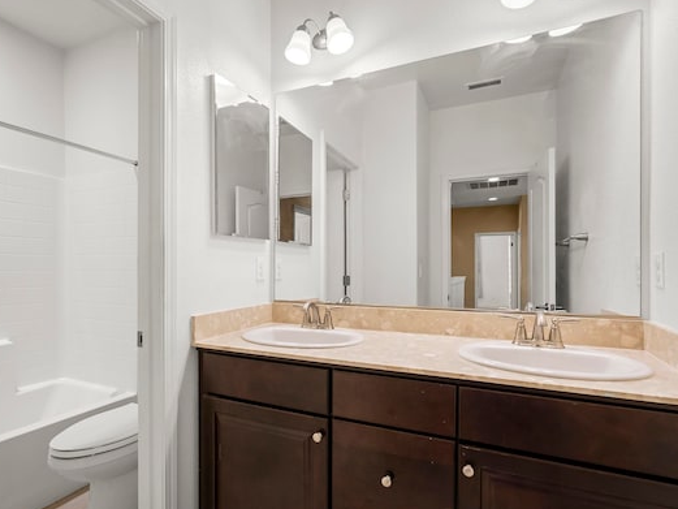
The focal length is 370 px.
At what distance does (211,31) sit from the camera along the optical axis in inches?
61.7

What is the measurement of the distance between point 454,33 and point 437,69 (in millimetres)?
150

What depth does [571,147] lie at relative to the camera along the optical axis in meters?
1.52

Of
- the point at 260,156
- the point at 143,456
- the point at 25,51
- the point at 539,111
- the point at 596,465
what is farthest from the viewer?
the point at 25,51

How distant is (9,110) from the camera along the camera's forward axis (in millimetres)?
2209

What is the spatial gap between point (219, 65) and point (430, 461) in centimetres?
171

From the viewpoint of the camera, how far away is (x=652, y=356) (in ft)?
4.20

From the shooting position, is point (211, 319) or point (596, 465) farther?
point (211, 319)

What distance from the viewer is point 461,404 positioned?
1.06 m

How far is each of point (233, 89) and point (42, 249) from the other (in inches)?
72.8

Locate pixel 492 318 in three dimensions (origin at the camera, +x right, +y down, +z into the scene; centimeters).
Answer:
(62, 26, 157)

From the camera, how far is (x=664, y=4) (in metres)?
1.27

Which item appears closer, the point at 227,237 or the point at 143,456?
the point at 143,456

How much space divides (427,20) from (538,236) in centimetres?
105

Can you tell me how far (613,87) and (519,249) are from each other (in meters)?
0.66

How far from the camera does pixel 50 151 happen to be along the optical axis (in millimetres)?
2426

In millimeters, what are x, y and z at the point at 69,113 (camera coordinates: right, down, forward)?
(-1863, -969, 2457)

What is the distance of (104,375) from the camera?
2.31m

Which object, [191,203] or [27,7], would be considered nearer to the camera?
[191,203]

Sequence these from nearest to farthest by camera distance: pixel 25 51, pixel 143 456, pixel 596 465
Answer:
pixel 596 465 → pixel 143 456 → pixel 25 51

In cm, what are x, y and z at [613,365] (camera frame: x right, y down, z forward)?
(85, 35, 121)

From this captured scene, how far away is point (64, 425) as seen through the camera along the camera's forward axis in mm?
1824

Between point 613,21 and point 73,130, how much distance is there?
117 inches
